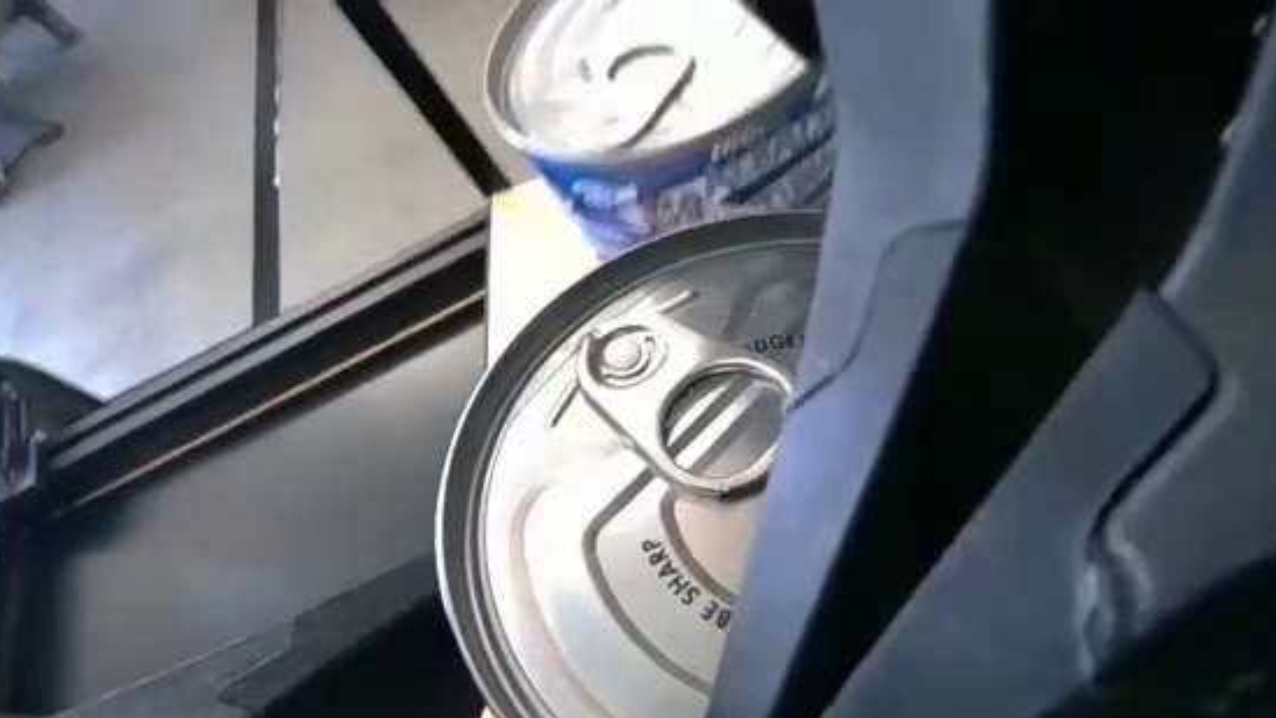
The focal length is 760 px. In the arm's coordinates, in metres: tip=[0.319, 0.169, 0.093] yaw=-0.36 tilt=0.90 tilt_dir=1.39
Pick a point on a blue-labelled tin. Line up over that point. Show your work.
Blue-labelled tin: pixel (649, 105)
Going straight down, the gripper lands at: (805, 556)
Offset right in the picture ~ -0.030 m
Offset up in the picture ~ 0.108 m
Picture right, in the arm's axes = (cos(yaw), sin(yaw)) = (cos(-0.36), sin(-0.36)) = (0.936, -0.352)
Picture up, in the arm's axes = (-sin(yaw), cos(yaw)) = (0.352, 0.936)
Move = offset right * picture right + offset up * picture up = -0.030 * (0.936, -0.352) + 0.108 * (0.352, 0.936) = (0.010, 0.112) m
New position = tip + move = (0.319, 0.169) + (0.010, 0.112) = (0.329, 0.281) m
Distance to move = sqrt(0.010**2 + 0.112**2) = 0.112 m
Lined up to begin with (within 0.02 m)? 0.112 >= 0.02, so no
